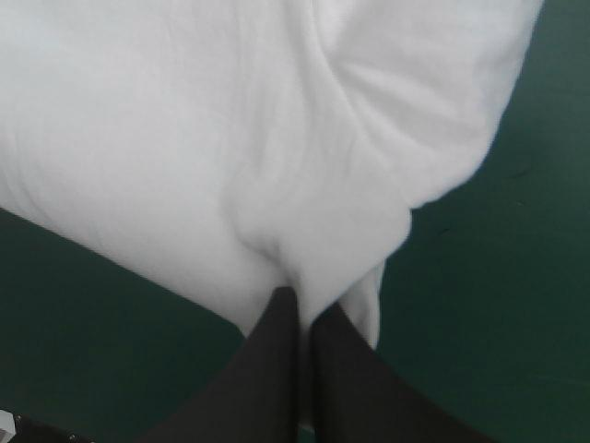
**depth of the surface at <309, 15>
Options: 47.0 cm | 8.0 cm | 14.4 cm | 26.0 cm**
14.4 cm

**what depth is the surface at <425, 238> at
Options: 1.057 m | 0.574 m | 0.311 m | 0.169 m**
0.169 m

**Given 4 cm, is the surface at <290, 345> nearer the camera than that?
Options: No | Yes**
No

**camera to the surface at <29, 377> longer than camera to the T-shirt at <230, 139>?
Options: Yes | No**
Yes

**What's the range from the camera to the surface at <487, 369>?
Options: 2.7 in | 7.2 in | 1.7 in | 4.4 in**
7.2 in

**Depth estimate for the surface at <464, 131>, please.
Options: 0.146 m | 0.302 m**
0.146 m

